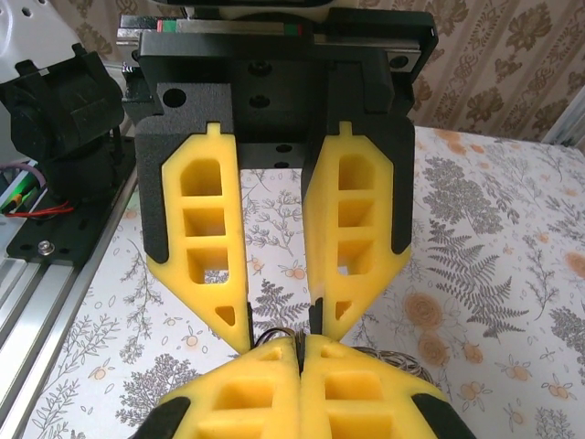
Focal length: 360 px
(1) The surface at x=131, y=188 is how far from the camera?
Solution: 0.416 meters
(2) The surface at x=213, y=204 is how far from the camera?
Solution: 0.096 meters
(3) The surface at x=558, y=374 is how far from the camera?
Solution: 0.330 meters
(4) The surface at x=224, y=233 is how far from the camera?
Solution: 0.109 meters
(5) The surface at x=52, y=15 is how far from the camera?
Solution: 0.282 meters
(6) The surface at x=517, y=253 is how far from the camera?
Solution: 0.432 meters
